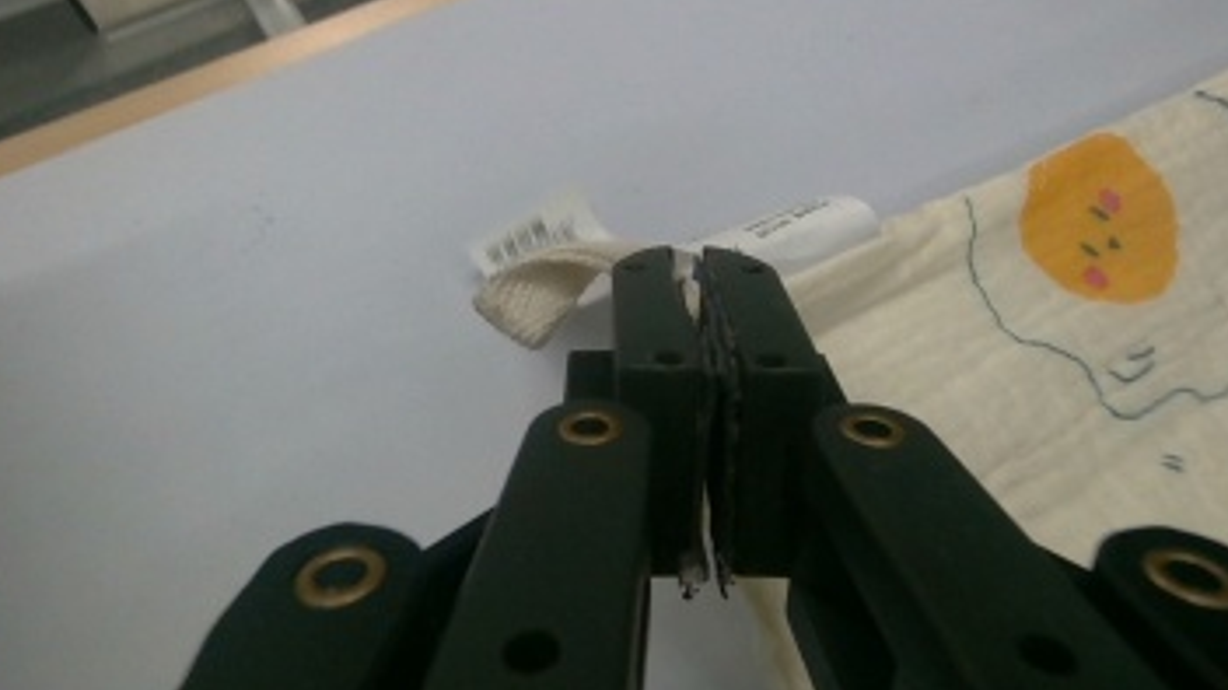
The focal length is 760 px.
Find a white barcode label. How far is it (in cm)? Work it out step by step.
Pixel: (561, 222)
Opposite edges: (470, 253), (593, 213)
Size in the image = √((593 - 470)² + (253 - 213)²) = 129 px
True size ≈ 3.0 cm
Distance from the camera = focal length × true size / size in the image = 760 × 3.0 / 129 = 17.7 cm
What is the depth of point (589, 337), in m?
0.158
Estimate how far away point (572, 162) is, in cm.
18.7
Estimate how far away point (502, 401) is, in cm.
15.2
